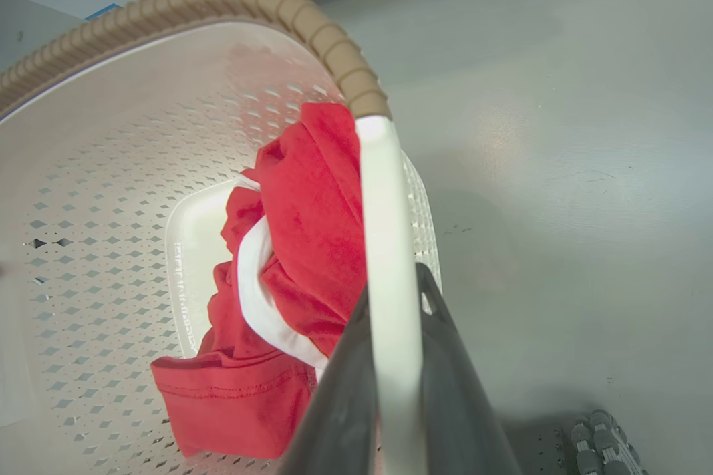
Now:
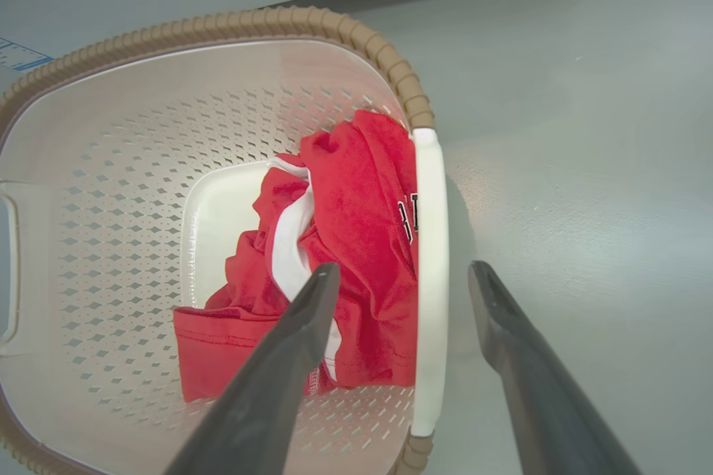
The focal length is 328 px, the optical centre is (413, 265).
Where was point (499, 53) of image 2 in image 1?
[509, 18]
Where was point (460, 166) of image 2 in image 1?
[485, 105]
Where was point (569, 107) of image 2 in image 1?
[561, 53]
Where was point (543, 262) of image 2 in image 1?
[546, 167]
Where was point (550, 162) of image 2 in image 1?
[549, 95]
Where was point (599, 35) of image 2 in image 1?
out of view
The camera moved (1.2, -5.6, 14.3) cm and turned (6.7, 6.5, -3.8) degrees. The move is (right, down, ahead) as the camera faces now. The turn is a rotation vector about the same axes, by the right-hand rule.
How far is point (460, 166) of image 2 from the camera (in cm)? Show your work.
In image 1: (485, 105)
Lens distortion: small
Corrected for the turn = (485, 105) rotated by (-6.7, -6.5, 3.8) degrees = (453, 156)
Disparity in y = 156 − 166 = -10 px
Pixels from centre = 156 − 265 = -109 px
Depth = (focal length × move down − pixels from centre × move ahead) / disparity = (328 × (-5.6) − (-109) × 14.3) / (-10) = (-1836.8 − (-1558.7)) / (-10) = -278.1 / (-10) = 27.8 cm
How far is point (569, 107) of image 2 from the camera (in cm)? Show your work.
In image 1: (561, 53)
Lens distortion: small
Corrected for the turn = (561, 53) rotated by (-6.7, -6.5, 3.8) degrees = (522, 119)
Disparity in x = 522 − 569 = -47 px
Pixels from centre = 522 − 413 = 109 px
Depth = (focal length × move right − pixels from centre × move ahead) / disparity = (328 × 1.2 − 109 × 14.3) / (-47) = (393.6 − 1558.7) / (-47) = -1165.1 / (-47) = 24.8 cm
